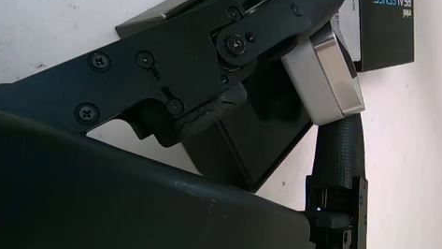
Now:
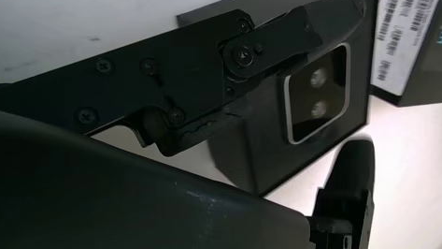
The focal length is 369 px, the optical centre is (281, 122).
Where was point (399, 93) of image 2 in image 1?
[358, 58]
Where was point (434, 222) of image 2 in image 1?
out of view
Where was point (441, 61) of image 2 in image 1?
[386, 21]
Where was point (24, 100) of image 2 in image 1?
on the gripper
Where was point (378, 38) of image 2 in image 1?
hidden
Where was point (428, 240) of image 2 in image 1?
out of view
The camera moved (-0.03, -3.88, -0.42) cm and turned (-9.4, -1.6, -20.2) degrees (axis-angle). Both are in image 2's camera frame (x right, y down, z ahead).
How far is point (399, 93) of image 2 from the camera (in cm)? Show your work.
Same point in image 1: (358, 58)
Lens distortion: small
With the camera's turn undone = (358, 58) rotated by (9.4, 1.6, 20.2) degrees = (401, 28)
Parallax in y = 28 − 93 = -65 px
Pixels from centre = 28 − 122 = -94 px
Depth = (focal length × move down − pixels from centre × move ahead) / parallax = (369 × (-3.88) − (-94) × (-0.42)) / (-65) = (-1431.72 − 39.48) / (-65) = -1471.2 / (-65) = 22.6 cm
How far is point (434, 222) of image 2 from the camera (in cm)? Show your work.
Same point in image 1: out of view, so can't triangulate
Depth ≈ 55.8 cm
